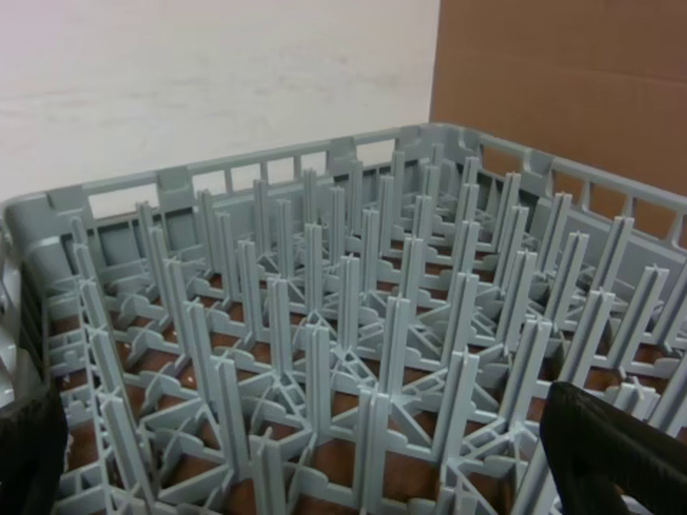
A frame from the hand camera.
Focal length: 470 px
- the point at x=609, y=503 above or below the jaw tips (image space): below
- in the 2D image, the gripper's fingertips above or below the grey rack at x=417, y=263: below
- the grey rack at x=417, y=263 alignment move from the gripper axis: right by 8.1 centimeters, down by 7.9 centimeters
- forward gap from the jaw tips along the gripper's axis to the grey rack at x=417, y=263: 24.2 centimeters
